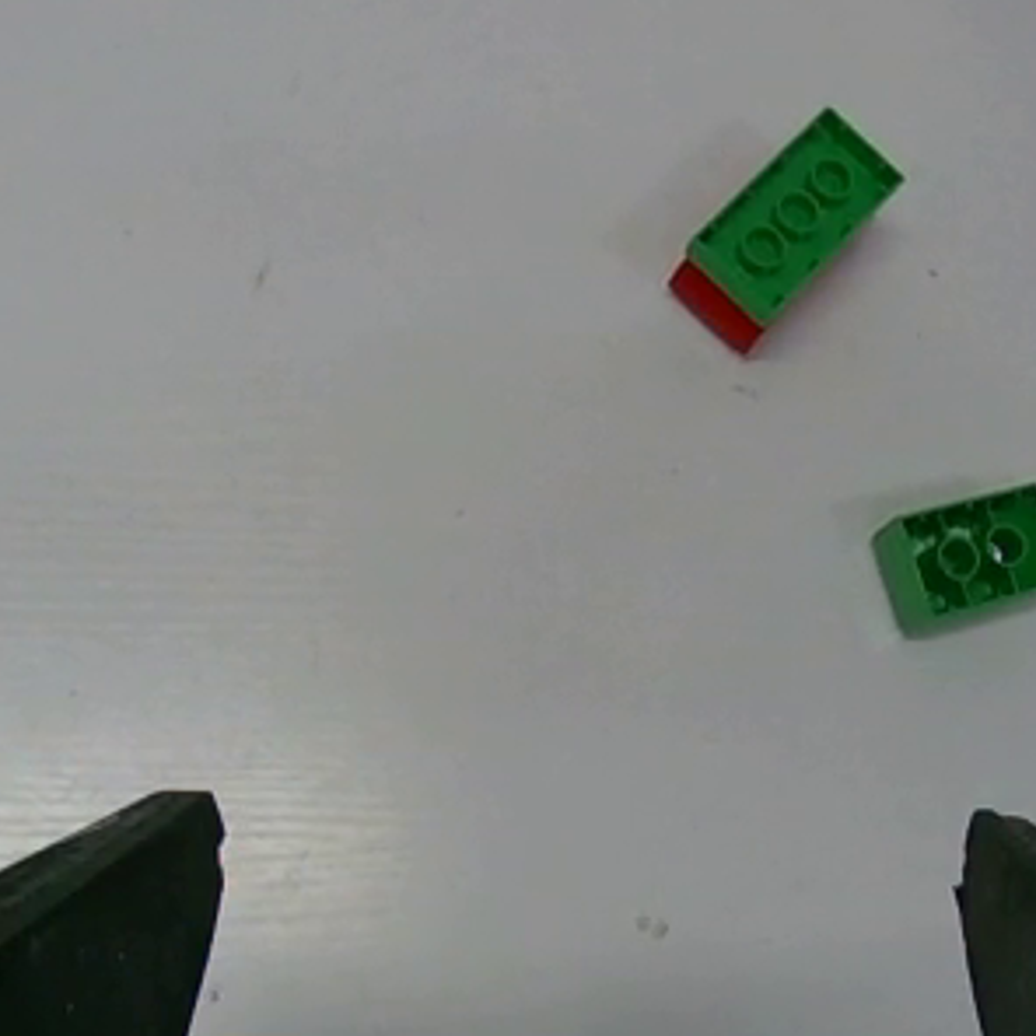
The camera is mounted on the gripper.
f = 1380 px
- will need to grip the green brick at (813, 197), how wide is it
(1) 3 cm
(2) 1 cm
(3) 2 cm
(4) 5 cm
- (1)
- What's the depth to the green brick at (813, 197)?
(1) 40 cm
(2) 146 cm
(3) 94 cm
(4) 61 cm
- (1)
